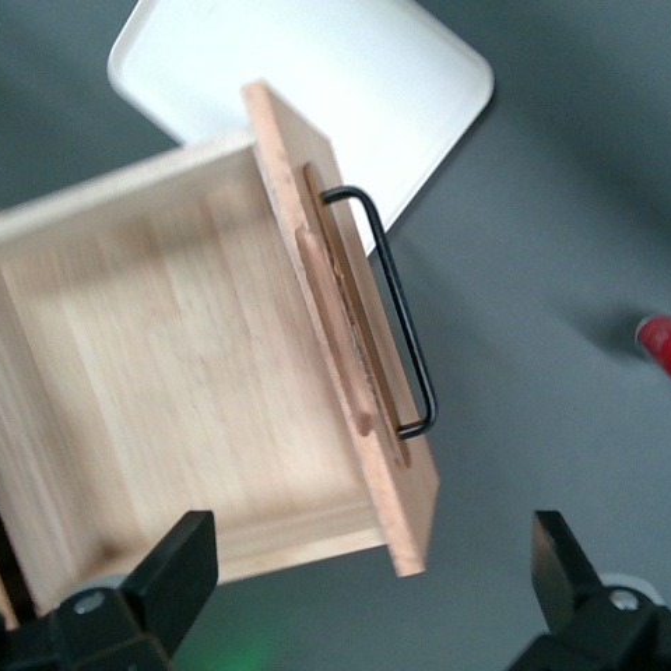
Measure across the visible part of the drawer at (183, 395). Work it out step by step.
Physical size: about 29.3 cm
Edge pixels: (111, 173), (243, 577)
Size in the image = sqrt((243 - 111)^2 + (577 - 173)^2) = 425 px
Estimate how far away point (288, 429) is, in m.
0.430
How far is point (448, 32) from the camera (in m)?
0.560
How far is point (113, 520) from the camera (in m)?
0.460
